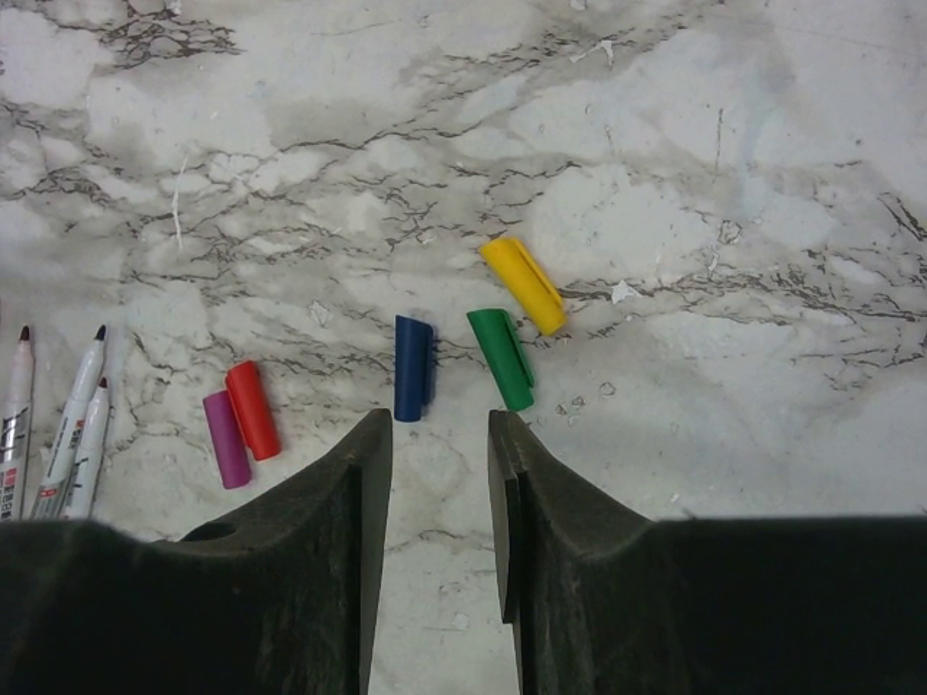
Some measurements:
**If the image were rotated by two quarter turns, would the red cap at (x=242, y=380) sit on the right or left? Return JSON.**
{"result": "right"}

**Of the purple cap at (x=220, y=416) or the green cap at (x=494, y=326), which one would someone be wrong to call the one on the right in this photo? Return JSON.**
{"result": "the purple cap"}

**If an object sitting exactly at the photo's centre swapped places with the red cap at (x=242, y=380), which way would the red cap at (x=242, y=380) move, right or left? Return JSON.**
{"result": "right"}

